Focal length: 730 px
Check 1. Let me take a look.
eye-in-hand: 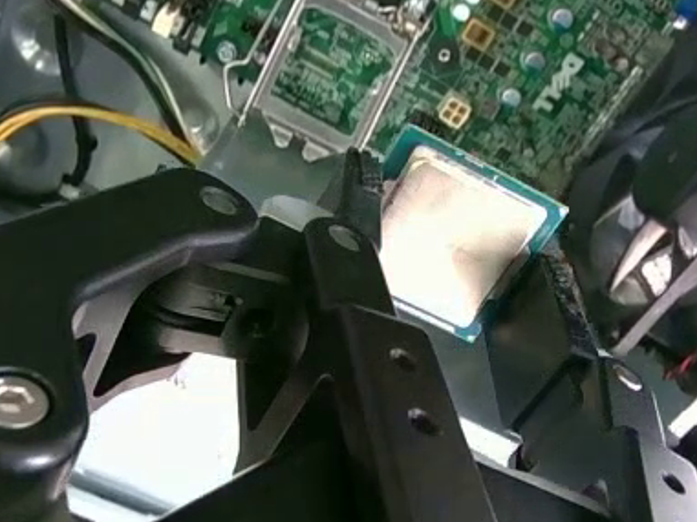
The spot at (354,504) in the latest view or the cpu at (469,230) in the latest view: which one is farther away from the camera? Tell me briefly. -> The farther one is the cpu at (469,230) in the latest view.
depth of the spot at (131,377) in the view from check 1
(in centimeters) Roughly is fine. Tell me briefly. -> 10 cm from the camera.
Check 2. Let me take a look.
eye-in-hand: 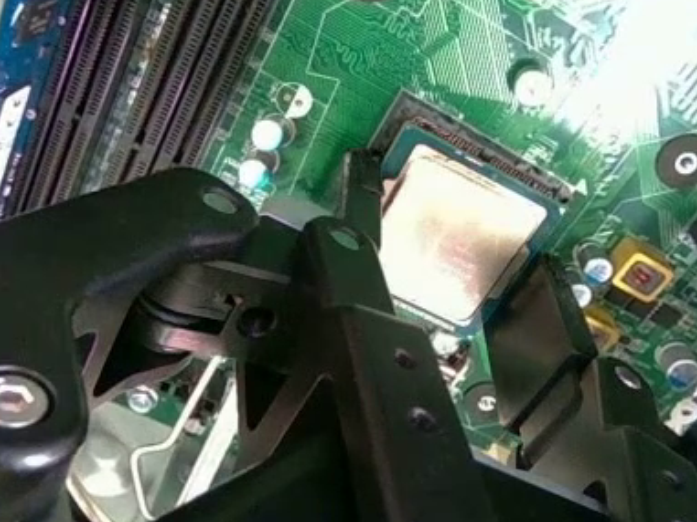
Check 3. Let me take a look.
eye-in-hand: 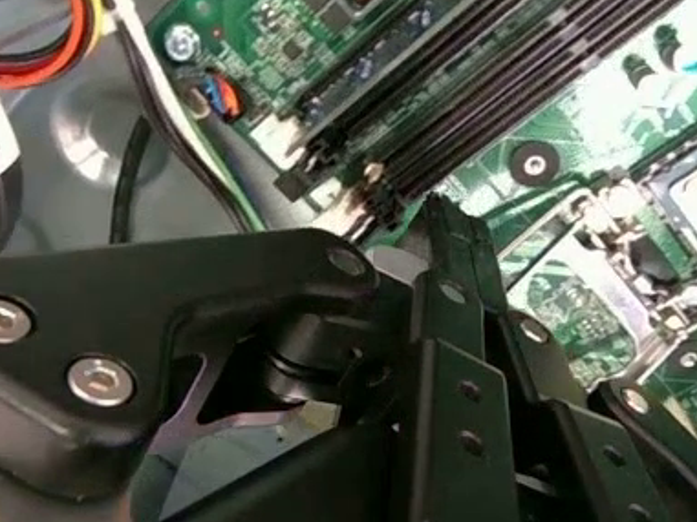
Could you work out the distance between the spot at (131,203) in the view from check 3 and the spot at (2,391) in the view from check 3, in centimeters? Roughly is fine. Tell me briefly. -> Straight line: 14 cm.
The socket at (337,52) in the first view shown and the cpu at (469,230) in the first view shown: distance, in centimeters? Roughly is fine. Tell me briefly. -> Roughly 17 cm in a straight line.
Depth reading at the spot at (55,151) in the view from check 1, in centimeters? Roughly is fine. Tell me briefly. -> That's 34 cm.
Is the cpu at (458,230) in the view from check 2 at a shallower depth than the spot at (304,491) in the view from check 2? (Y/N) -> N.
